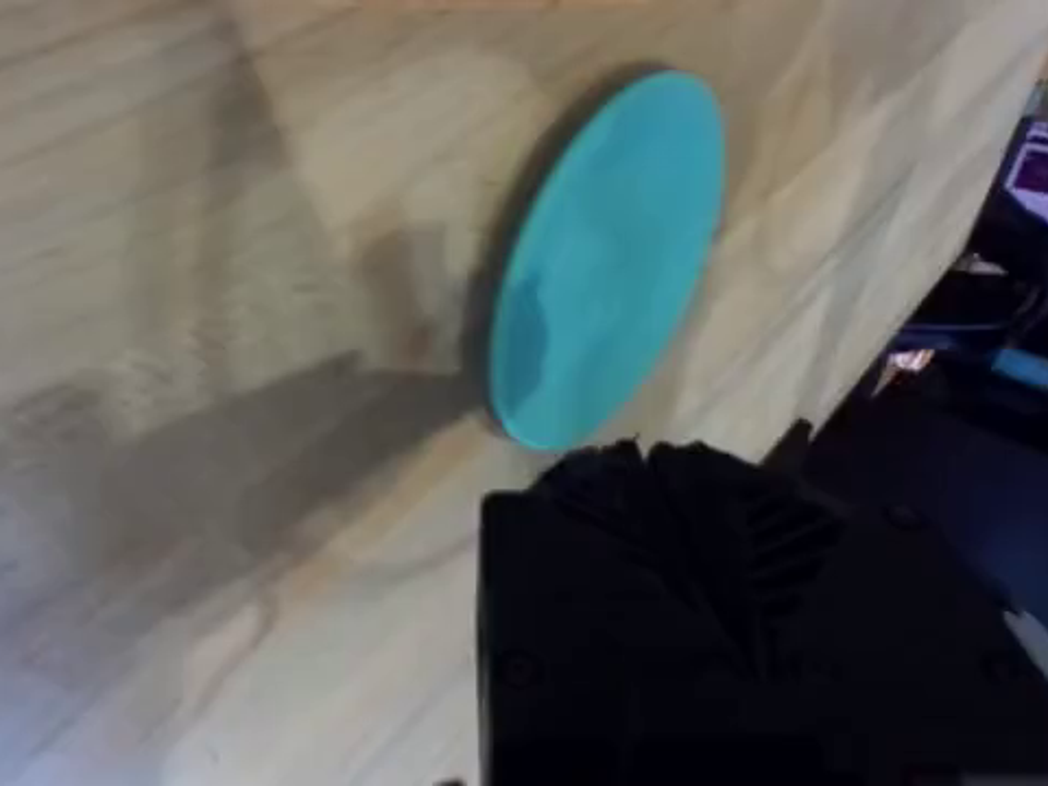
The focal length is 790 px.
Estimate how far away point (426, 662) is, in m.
0.27
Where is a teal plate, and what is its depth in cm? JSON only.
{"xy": [610, 252], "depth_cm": 22.9}
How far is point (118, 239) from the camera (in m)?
0.12
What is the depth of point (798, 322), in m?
0.44
